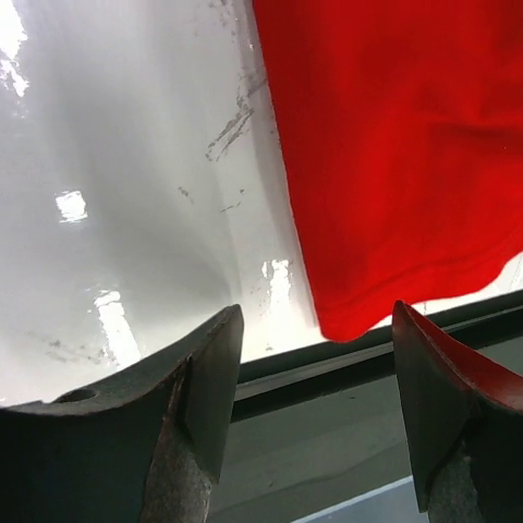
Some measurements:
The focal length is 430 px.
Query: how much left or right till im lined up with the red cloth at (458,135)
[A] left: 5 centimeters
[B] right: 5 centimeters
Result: B
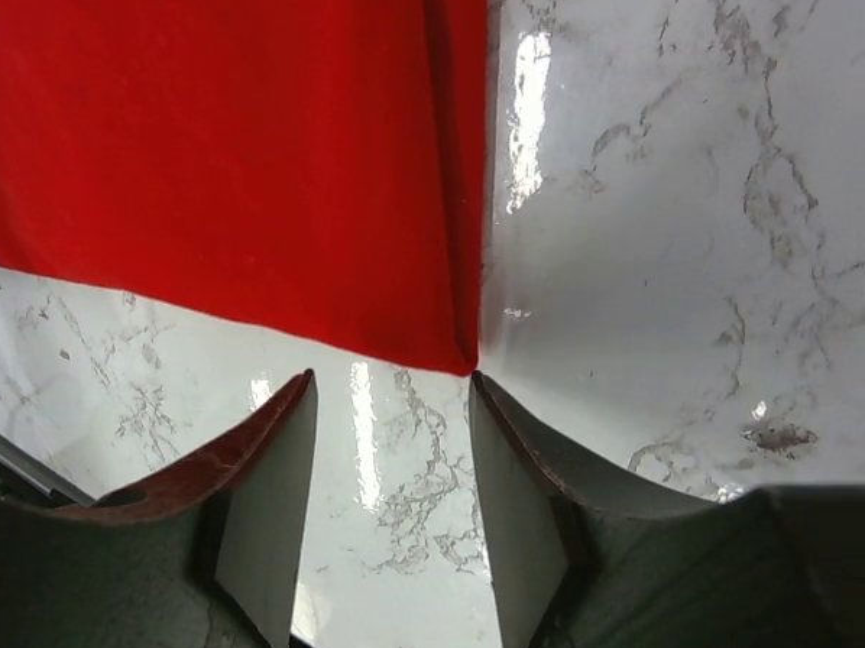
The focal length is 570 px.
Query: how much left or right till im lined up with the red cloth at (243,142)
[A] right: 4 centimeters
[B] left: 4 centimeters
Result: B
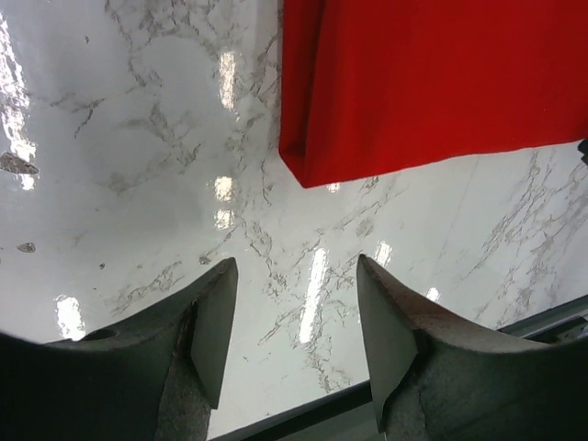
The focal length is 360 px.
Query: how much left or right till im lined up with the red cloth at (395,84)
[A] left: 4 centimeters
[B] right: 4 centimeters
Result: B
